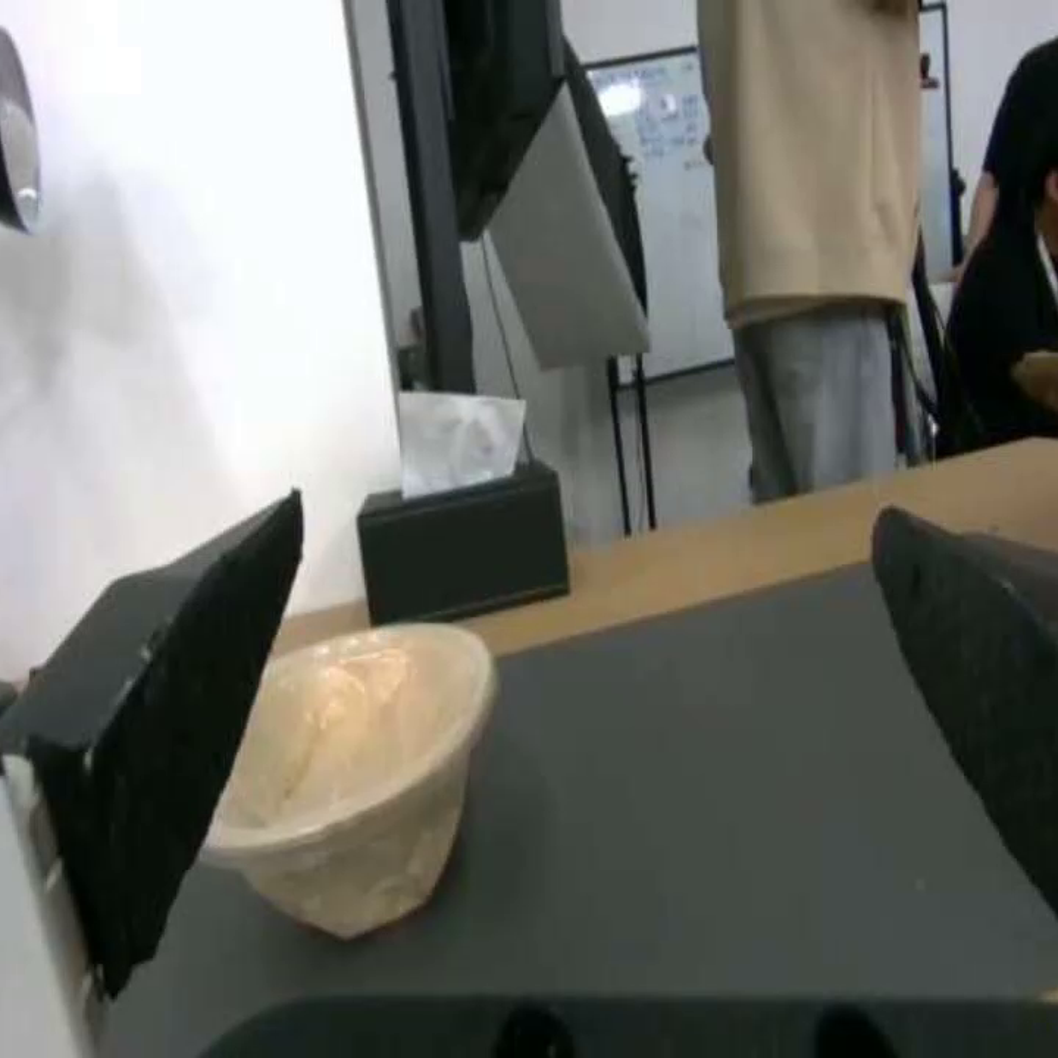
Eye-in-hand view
The bowl seen at 337,817 or the tissue box seen at 450,556, which one's closer? Answer in a sentence.
Answer:
Between the tissue box seen at 450,556 and the bowl seen at 337,817, the one closer to the camera is the bowl.
How long is the tissue box seen at 450,556 from one end to the other? Answer in a sentence.
Answer:
The estimated length of the tissue box seen at 450,556 is 19.7 centimeters.
